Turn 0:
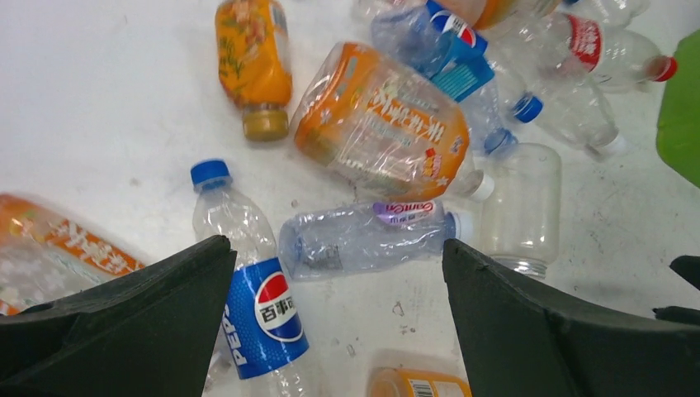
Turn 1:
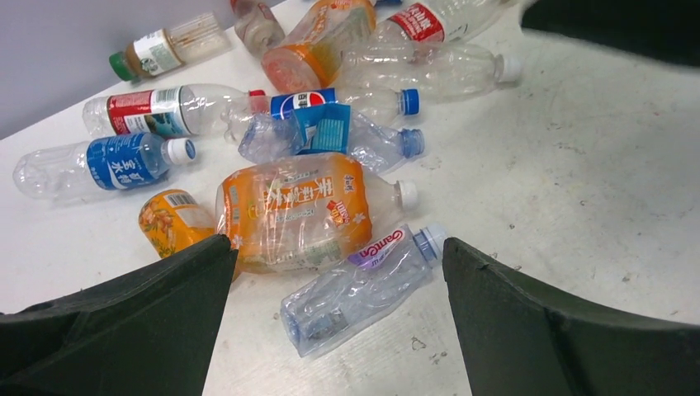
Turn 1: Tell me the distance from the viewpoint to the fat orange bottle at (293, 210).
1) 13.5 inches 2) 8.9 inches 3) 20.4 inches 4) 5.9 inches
1

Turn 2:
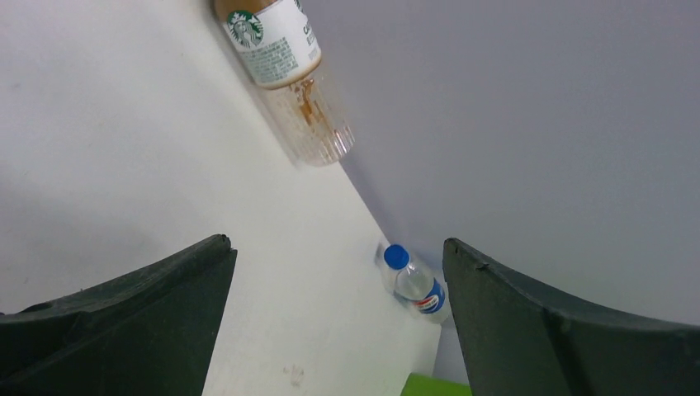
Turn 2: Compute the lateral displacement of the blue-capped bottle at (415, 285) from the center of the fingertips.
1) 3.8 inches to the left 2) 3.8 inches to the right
2

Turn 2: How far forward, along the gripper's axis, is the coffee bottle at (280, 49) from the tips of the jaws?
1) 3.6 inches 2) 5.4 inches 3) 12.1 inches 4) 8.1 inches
2

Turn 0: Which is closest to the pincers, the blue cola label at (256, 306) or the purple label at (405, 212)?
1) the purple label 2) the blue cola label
2

